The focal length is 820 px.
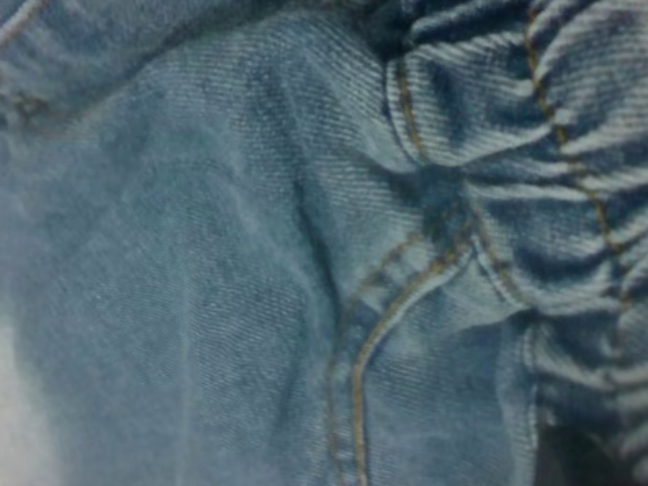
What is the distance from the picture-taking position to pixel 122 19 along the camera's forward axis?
18.1cm

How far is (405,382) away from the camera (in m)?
0.167

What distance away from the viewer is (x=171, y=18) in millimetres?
173

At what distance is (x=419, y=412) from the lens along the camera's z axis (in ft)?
0.548

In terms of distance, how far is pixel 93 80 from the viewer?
0.199 metres
